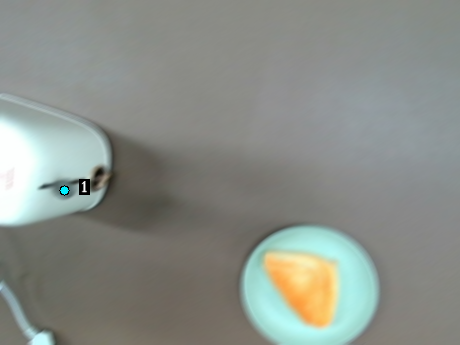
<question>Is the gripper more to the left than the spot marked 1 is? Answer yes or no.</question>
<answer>No</answer>
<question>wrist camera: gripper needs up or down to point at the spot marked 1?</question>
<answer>up</answer>
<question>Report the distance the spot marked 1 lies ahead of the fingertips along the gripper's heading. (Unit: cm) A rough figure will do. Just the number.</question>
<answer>28</answer>
